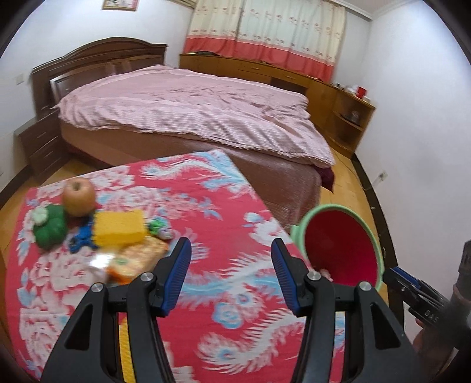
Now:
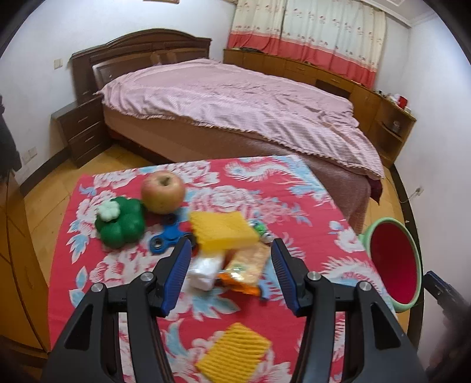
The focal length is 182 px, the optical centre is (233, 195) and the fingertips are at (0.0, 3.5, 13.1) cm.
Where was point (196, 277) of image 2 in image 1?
[92, 271]
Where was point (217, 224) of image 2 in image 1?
[114, 222]
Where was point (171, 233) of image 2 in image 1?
[84, 233]
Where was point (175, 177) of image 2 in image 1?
[86, 181]
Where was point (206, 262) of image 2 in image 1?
[101, 257]
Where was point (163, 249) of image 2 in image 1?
[77, 247]
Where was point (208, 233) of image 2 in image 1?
[104, 230]
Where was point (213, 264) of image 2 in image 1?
[106, 259]
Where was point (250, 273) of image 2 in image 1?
[130, 266]
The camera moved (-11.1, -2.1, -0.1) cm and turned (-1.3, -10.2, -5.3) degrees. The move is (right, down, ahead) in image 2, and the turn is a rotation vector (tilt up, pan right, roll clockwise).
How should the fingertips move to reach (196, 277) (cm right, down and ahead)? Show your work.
Match in image 1: (92, 271)
Lens distortion: too large to triangulate
Estimated depth ≈ 19.5 cm
Right of the camera ≈ -4.3 cm
Down from the camera ≈ 9.8 cm
From the fingertips = (right, down, depth) − fingertips = (-4.3, 9.8, 19.5) − (0.0, 3.5, 13.1) = (-4.3, 6.3, 6.4) cm
Between the fingers? no
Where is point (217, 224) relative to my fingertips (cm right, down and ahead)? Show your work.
Match in image 1: (114, 222)
Lens distortion: too large to triangulate
Estimated depth ≈ 24.3 cm
Right of the camera = (x − centre x) × depth / focal length = (217 − 233) × 24.3 / 182 = -2.1 cm
Down from the camera = (y − centre y) × depth / focal length = (224 − 195) × 24.3 / 182 = 3.9 cm
From the fingertips = (right, down, depth) − fingertips = (-2.1, 3.9, 24.3) − (0.0, 3.5, 13.1) = (-2.1, 0.4, 11.2) cm
Between the fingers? no
